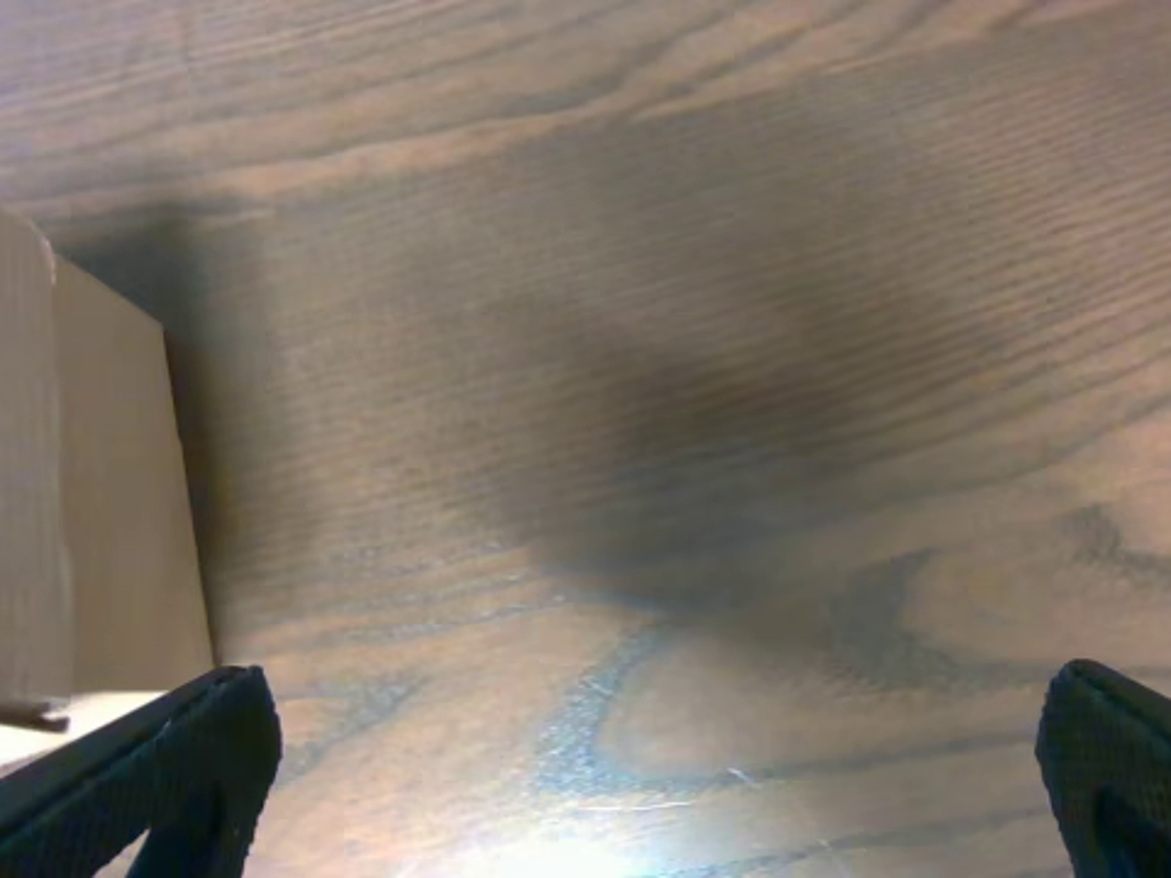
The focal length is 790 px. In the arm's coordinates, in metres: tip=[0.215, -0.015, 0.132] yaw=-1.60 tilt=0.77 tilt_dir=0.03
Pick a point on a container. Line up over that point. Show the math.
Container: at (23, 464)
Going straight down, the gripper lands at: (682, 722)
Gap right in the image ≈ -0.161 m
Gap up in the image ≈ 0.059 m
Image right, in the arm's axes = (cos(yaw), sin(yaw)) = (cos(-1.60), sin(-1.60)) = (-0.029, -1.000)
Image up, in the arm's axes = (-sin(yaw), cos(yaw)) = (1.000, -0.029)
Move = gap right × image right + gap up × image up = -0.161 × (-0.029, -1.000) + 0.059 × (1.000, -0.029) = (0.064, 0.159) m
New position = tip + move = (0.215, -0.015) + (0.064, 0.159) = (0.279, 0.144) m
Distance to move = √(0.064² + 0.159²) = 0.171 m
Lined up to begin with (within 0.02 m)? 0.171 ≥ 0.02, so no
